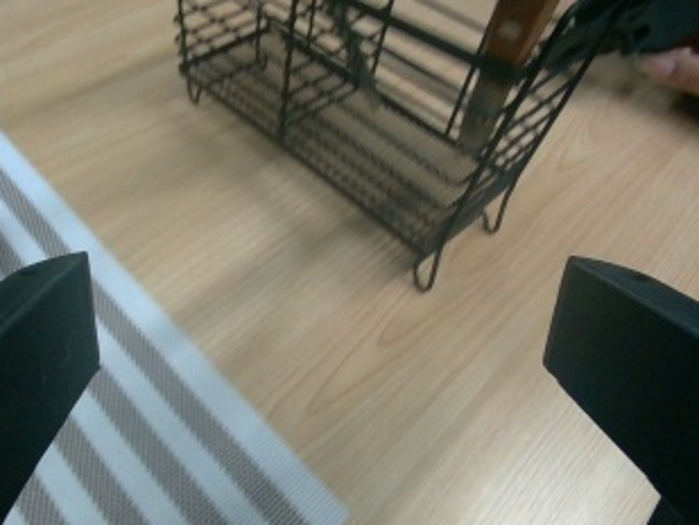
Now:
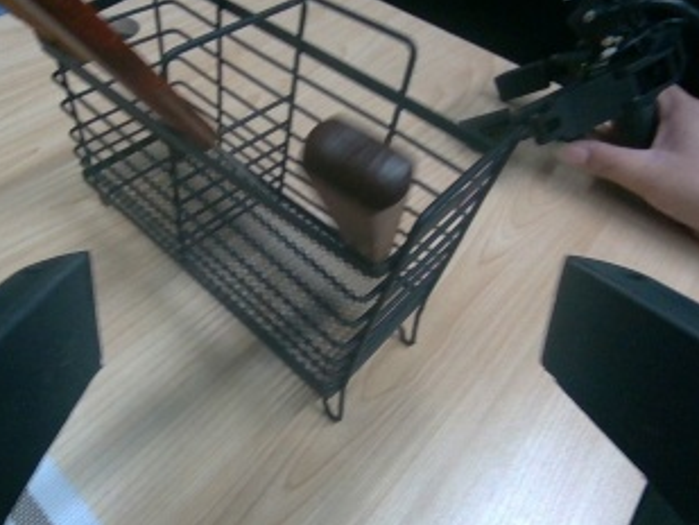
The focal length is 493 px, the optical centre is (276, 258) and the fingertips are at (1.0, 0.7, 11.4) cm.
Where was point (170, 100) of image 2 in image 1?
out of view
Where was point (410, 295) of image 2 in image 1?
[500, 178]
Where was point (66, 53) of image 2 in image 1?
out of view
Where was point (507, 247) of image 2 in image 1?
[586, 157]
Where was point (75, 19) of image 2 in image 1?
out of view
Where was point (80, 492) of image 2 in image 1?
[188, 334]
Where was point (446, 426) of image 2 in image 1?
[530, 303]
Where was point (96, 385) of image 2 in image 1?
[195, 251]
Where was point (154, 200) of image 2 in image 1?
[258, 92]
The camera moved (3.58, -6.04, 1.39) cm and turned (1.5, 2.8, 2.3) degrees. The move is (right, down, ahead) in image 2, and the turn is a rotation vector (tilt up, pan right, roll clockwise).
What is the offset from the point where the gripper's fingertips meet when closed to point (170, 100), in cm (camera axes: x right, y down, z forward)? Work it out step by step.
Same point in image 1: out of view, so can't triangulate
Estimated depth ≈ 16.1 cm
Right of the camera = (x - centre x) × depth / focal length = (170 - 276) × 16.1 / 493 = -3.5 cm
Down from the camera = (y - centre y) × depth / focal length = (100 - 258) × 16.1 / 493 = -5.2 cm
Offset = (right, down, depth) - fingertips = (-3.5, -5.2, 16.1) - (1.0, 0.7, 11.4) = (-4.5, -5.9, 4.7) cm
Between the fingers? no
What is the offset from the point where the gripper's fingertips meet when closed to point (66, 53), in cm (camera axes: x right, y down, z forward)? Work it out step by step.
Same point in image 1: out of view, so can't triangulate
Estimated depth ≈ 21.7 cm
Right of the camera = (x - centre x) × depth / focal length = (66 - 276) × 21.7 / 493 = -9.2 cm
Down from the camera = (y - centre y) × depth / focal length = (53 - 258) × 21.7 / 493 = -9.0 cm
Offset = (right, down, depth) - fingertips = (-9.2, -9.0, 21.7) - (1.0, 0.7, 11.4) = (-10.2, -9.7, 10.3) cm
Between the fingers? no
